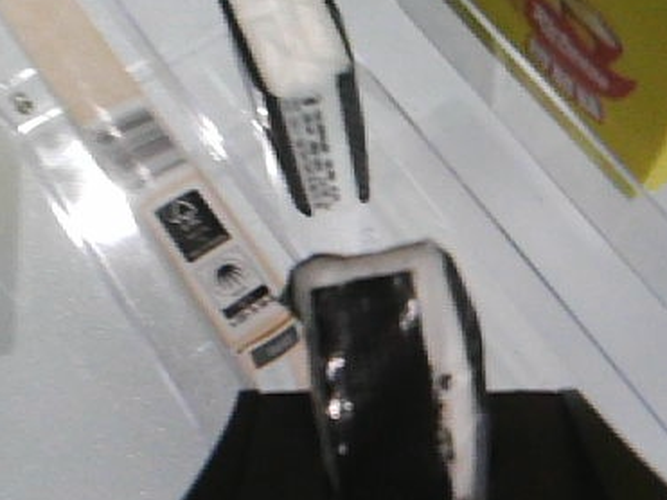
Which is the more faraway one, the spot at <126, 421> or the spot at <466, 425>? the spot at <126, 421>
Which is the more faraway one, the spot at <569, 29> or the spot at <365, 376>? the spot at <569, 29>
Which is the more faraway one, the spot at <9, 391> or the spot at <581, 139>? the spot at <9, 391>
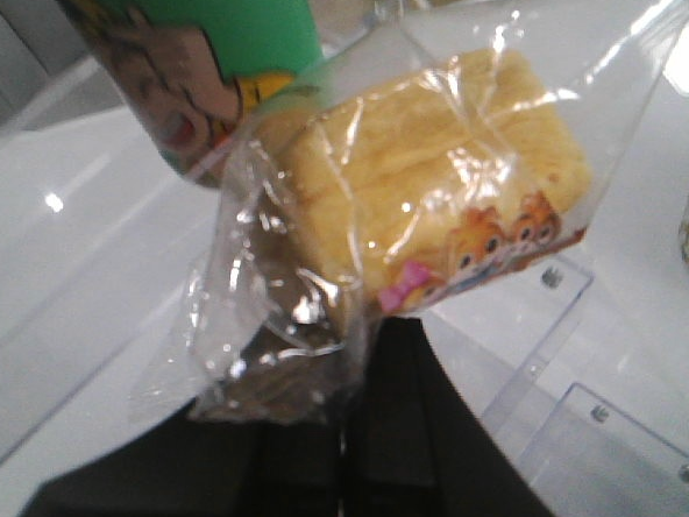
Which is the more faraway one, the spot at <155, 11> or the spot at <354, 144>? the spot at <155, 11>
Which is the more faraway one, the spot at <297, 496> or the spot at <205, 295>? the spot at <205, 295>
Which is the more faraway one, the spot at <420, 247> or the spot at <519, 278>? the spot at <519, 278>
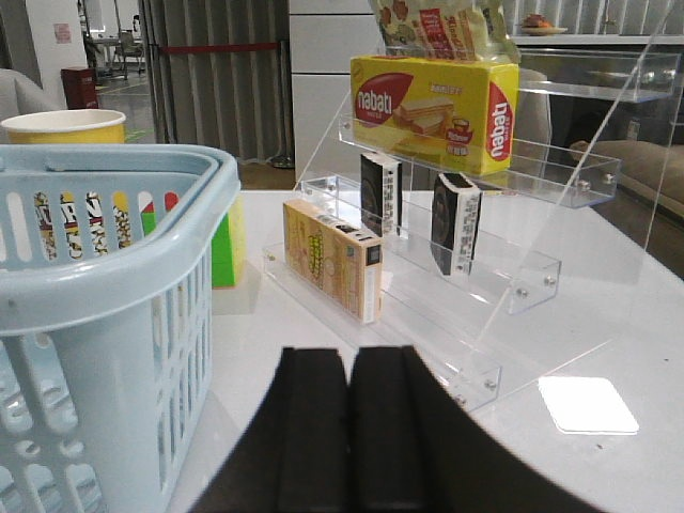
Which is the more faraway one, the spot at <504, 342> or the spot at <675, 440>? the spot at <504, 342>
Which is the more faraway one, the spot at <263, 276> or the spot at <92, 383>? the spot at <263, 276>
